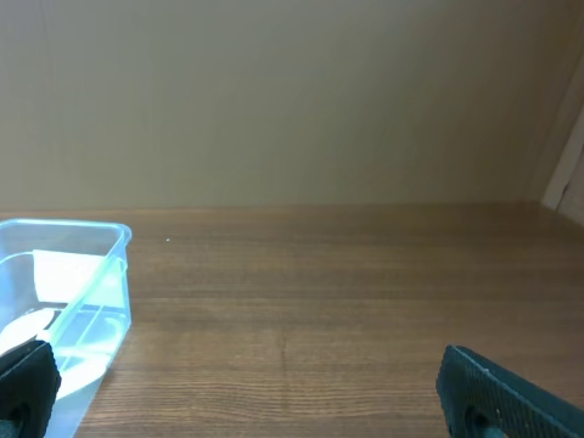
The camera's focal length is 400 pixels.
Q: How far sideways must you move the gripper to be aligned with the spoon at 24,327? Give it in m.
A: left by 0.21 metres
Q: how much to nudge the hand left or right for the container at 40,268
Give it in m.
A: left by 0.20 metres
Q: How far is the container at 40,268 beyond where the jaws currently end, along the gripper axis? Give it in m.
A: ~0.25 metres
